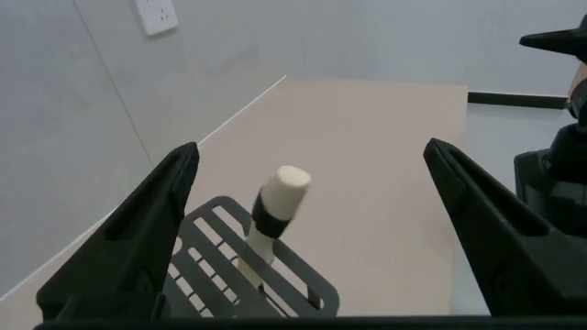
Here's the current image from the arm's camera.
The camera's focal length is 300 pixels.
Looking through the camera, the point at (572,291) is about 2.5 inches away.
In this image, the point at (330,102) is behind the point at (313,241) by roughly 17.2 inches.
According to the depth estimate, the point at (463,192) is 4.0 inches from the camera.
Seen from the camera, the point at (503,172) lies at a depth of 62.2 inches.
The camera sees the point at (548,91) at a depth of 74.8 inches.
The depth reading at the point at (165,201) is 3.7 inches.
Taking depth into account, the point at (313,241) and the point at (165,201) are 15.5 inches apart.
